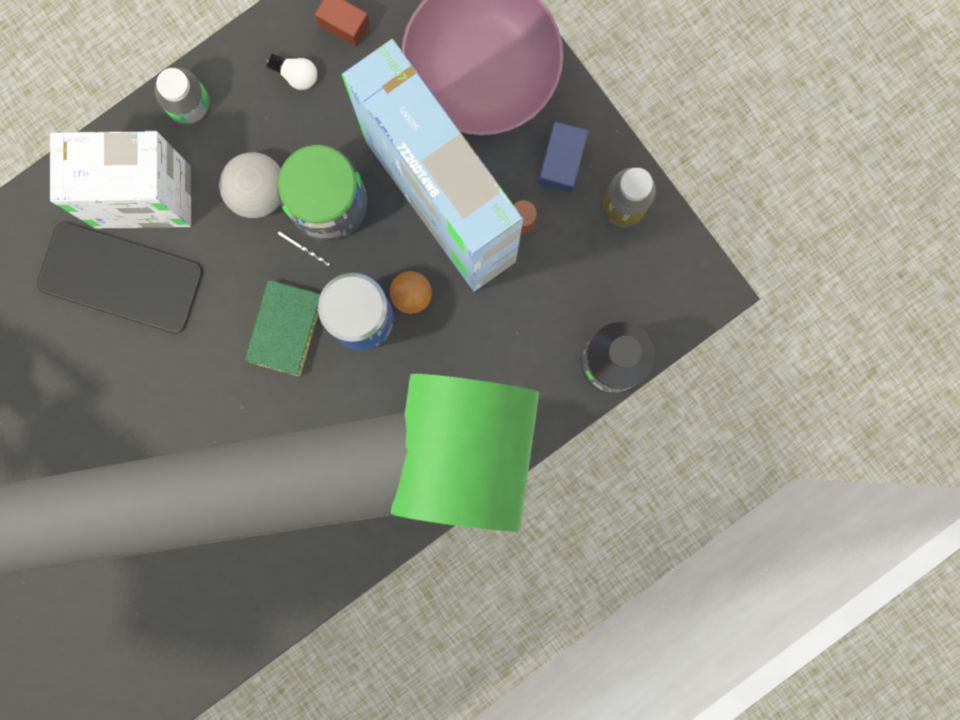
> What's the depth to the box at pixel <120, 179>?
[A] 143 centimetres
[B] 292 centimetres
[A]
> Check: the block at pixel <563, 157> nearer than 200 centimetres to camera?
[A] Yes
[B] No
[A]
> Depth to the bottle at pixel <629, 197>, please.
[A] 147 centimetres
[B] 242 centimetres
[A]
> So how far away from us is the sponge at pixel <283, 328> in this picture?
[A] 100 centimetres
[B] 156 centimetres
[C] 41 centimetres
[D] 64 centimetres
[B]
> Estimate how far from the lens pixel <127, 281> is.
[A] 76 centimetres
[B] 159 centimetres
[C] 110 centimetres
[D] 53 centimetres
[B]
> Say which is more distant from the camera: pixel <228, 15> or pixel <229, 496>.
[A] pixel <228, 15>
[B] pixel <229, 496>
[A]
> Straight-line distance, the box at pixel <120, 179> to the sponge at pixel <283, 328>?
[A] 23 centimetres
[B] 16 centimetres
[A]
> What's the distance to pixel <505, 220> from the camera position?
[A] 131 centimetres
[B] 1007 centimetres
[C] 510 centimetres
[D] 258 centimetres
[A]
